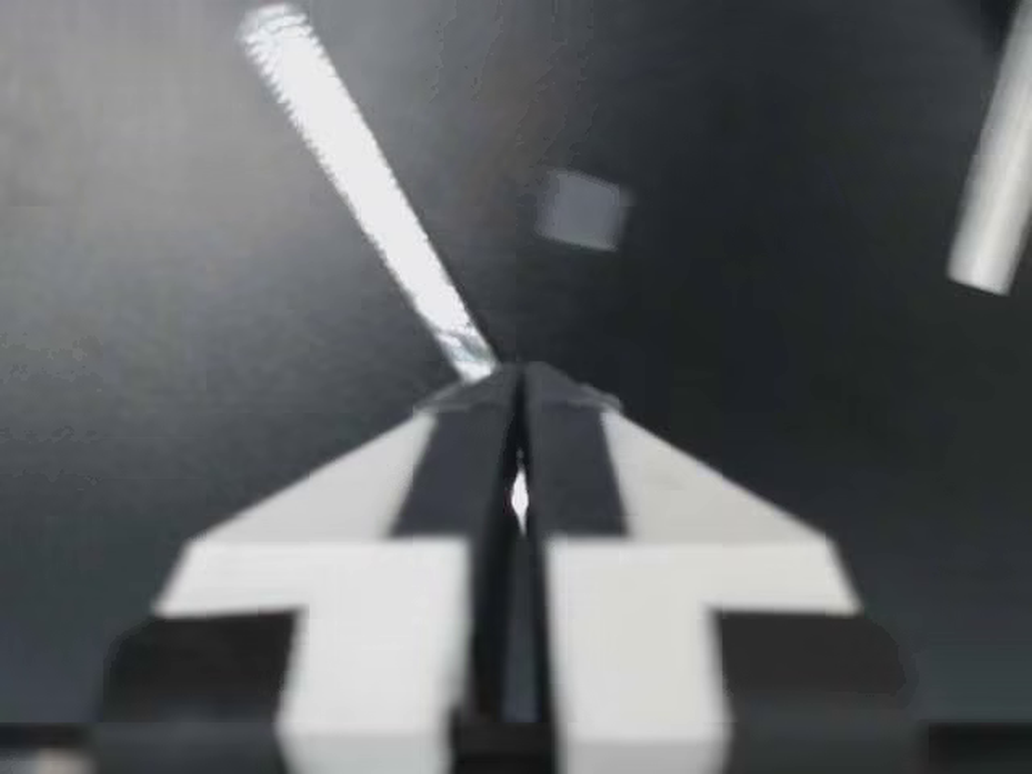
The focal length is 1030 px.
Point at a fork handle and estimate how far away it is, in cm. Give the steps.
Pixel: (363, 162)
Edge pixels: (347, 207), (396, 178)
Size in the image = √((396 − 347)² + (207 − 178)²) = 57 px
Real size ≈ 1.6 cm
Distance from the camera = focal length × real size / size in the image = 1030 × 1.6 / 57 = 28.9 cm
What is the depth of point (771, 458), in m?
0.294
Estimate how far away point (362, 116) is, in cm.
28.4
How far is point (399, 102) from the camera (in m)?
0.283
